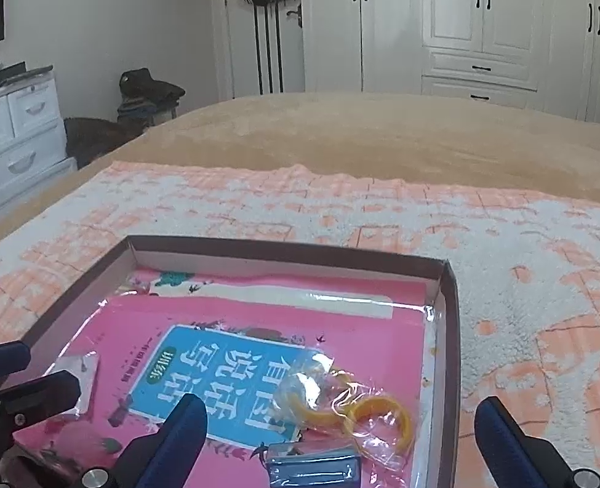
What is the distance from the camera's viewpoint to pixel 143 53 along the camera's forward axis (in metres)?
2.257

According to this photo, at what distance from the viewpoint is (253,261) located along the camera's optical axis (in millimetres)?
324

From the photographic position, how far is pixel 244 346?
0.846 feet

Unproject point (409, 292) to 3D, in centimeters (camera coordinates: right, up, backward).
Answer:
(8.5, -3.7, -28.4)

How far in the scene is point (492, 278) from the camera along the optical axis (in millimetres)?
299

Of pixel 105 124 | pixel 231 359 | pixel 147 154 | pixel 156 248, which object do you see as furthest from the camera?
pixel 105 124

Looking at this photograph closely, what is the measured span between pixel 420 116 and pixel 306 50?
1735 millimetres

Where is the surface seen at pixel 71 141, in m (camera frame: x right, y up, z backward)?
(-1.045, 0.502, -1.454)

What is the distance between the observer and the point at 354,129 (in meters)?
0.846

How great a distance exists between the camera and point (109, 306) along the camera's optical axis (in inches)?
12.45

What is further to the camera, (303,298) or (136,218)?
(136,218)

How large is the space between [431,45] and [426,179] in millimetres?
2132

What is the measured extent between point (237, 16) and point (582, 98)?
2784 mm

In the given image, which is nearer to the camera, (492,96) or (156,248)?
(156,248)

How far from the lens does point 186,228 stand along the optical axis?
43.6cm

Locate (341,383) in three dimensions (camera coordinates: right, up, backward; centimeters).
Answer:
(2.4, -8.2, -21.1)

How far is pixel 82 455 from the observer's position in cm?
15.5

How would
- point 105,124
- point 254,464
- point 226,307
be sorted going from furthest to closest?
1. point 105,124
2. point 226,307
3. point 254,464

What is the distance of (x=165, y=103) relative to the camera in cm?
214.8

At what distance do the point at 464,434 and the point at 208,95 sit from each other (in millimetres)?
3434

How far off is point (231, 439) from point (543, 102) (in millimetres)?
2713

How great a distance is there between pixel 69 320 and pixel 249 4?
331.1 centimetres
